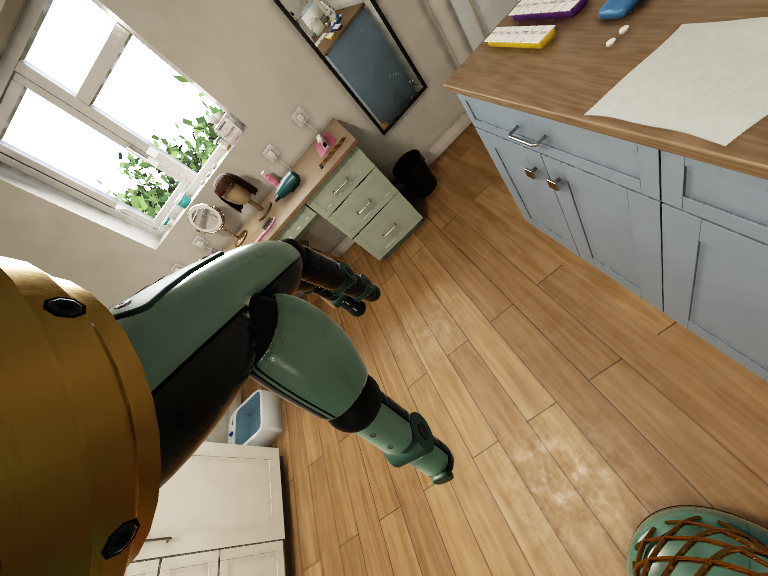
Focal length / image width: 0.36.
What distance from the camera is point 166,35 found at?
1487 mm

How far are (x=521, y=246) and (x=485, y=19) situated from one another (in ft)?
4.744

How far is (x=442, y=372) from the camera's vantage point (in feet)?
4.959

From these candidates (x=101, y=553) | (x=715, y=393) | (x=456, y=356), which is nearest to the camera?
(x=101, y=553)

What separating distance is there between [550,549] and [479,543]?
0.250m

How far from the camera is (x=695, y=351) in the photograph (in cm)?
96.7

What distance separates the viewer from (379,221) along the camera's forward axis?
1.934 meters

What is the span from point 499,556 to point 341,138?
6.569 ft

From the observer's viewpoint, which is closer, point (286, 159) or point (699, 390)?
point (699, 390)

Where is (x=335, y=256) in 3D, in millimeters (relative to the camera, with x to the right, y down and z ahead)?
(-404, -262, 2457)

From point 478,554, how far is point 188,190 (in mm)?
2602

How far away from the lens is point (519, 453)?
1152 millimetres

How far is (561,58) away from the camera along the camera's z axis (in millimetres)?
688

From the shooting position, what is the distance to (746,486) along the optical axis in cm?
79.5

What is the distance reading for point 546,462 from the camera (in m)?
1.087

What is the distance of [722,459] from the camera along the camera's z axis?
2.753 ft

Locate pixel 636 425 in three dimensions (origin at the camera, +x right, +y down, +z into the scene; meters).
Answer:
(0.838, 0.456, 0.979)

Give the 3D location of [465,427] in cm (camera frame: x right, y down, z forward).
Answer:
(36.5, 62.5, 132.2)

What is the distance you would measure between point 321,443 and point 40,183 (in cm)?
231.7

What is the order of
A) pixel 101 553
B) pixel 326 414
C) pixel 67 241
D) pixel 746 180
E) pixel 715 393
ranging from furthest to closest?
pixel 67 241 > pixel 715 393 > pixel 746 180 > pixel 326 414 > pixel 101 553

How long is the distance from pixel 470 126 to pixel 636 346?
189.4cm

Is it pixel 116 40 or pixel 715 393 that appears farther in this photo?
pixel 116 40
